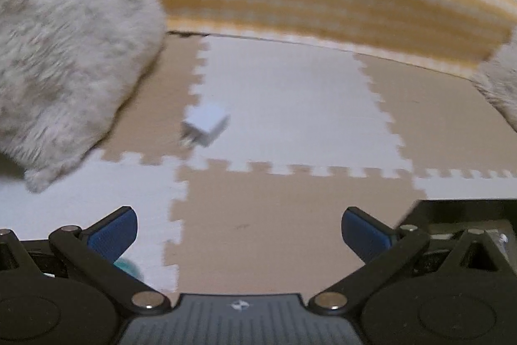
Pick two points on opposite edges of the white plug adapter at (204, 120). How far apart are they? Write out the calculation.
True size ≈ 5.5 cm
Opposite edges: (194, 142), (214, 102)
Size in the image = √((214 - 194)² + (142 - 102)²) = 45 px
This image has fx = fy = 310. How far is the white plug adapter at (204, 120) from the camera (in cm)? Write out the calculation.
Distance from the camera = focal length · true size / size in the image = 310 · 5.5 / 45 = 37.9 cm
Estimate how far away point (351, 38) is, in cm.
54.8
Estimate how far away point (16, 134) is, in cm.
24.6
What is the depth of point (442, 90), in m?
0.515
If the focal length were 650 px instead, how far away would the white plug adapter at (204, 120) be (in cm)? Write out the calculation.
Distance from the camera = focal length · true size / size in the image = 650 · 5.5 / 45 = 79.4 cm
